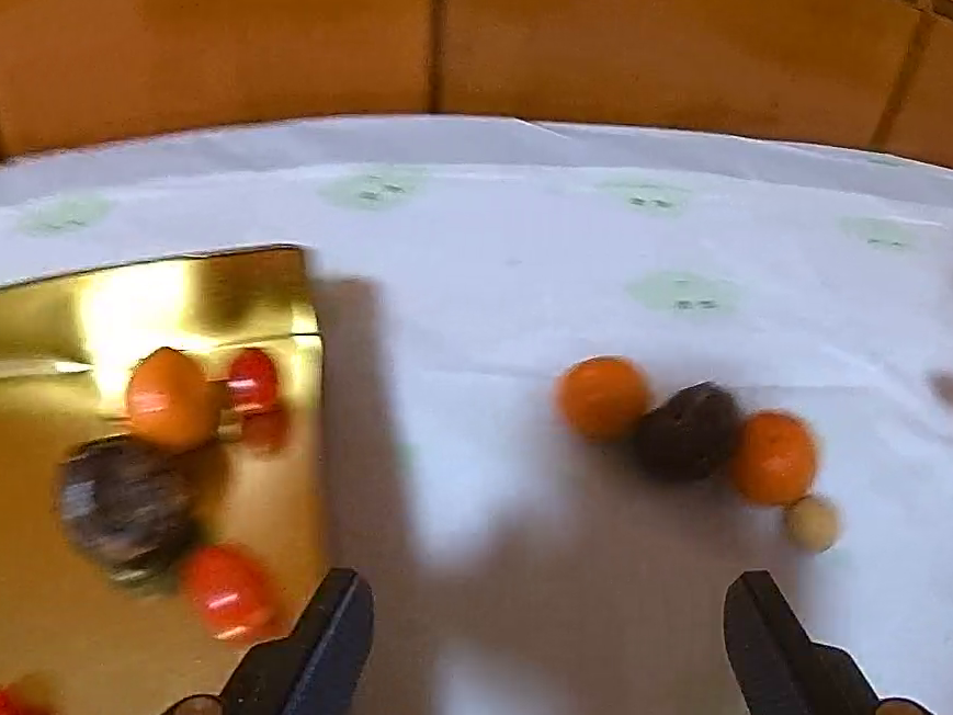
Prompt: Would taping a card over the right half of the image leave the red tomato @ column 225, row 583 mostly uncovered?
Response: yes

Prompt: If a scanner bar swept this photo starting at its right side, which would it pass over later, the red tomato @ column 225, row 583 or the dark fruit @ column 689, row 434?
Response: the red tomato

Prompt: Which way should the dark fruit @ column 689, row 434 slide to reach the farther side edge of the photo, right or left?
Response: left

